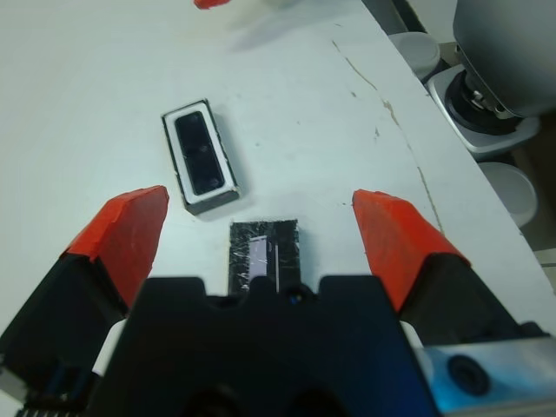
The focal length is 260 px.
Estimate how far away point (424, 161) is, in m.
0.238
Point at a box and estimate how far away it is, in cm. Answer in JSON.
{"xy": [228, 185], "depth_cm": 23.5}
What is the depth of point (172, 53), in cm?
32.2
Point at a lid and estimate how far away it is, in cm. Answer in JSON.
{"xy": [265, 256], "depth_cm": 21.5}
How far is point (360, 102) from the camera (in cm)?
26.8
